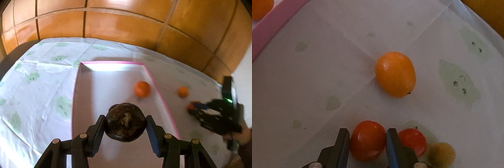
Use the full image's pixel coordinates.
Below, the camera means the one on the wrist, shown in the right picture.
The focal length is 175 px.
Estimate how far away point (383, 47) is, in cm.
17.7
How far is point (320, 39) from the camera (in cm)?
16.5
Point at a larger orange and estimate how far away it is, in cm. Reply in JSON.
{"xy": [396, 74], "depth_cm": 13.8}
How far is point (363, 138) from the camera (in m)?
0.12
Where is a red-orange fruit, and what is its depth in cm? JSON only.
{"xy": [367, 143], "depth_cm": 11.4}
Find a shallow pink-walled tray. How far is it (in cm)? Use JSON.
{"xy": [257, 48], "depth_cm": 13.5}
